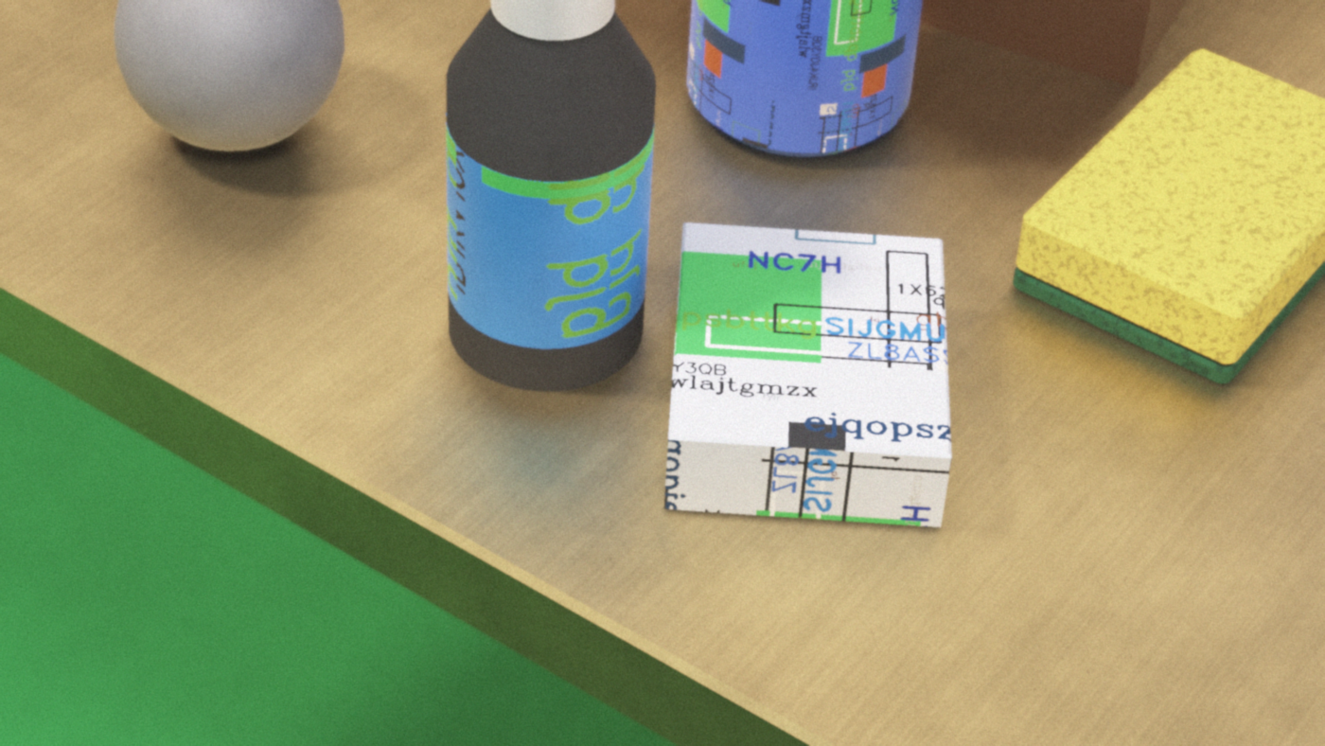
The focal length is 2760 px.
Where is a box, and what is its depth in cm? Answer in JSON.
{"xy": [809, 376], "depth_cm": 68.8}
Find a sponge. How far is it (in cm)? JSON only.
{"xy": [1189, 219], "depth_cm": 74.2}
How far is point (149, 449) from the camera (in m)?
1.656
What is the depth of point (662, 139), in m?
0.800
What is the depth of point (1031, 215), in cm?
74.1
